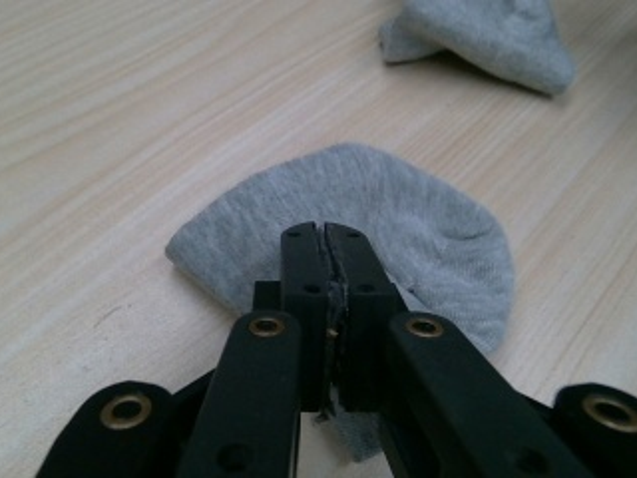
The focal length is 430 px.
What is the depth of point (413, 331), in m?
0.07
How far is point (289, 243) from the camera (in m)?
0.09
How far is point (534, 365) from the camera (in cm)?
12.4
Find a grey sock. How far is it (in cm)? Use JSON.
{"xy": [498, 32], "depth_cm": 17.1}
